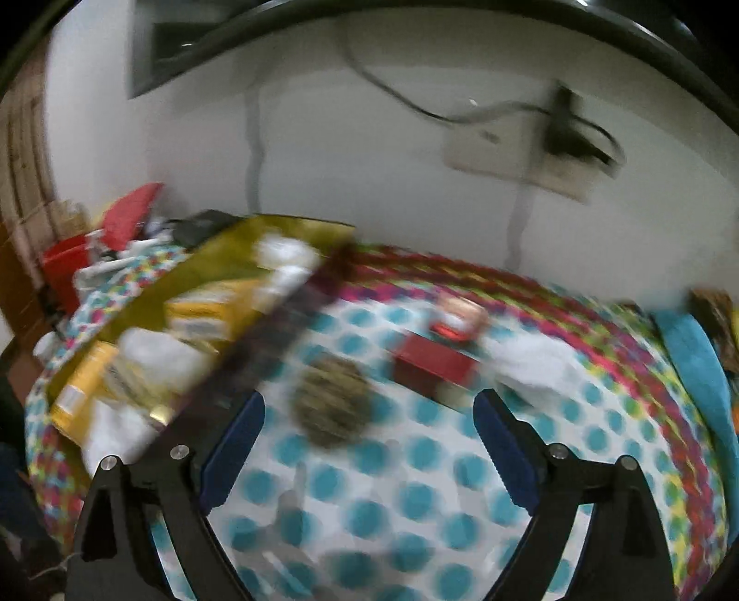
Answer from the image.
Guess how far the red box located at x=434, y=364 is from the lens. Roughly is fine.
19 cm
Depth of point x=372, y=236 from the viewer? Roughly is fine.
38 cm
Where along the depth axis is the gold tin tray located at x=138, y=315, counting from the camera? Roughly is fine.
22 cm
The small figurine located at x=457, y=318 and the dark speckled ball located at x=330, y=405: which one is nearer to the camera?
the dark speckled ball
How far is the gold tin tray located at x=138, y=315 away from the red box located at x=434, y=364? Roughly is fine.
28 cm
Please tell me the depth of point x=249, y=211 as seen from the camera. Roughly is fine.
44 cm
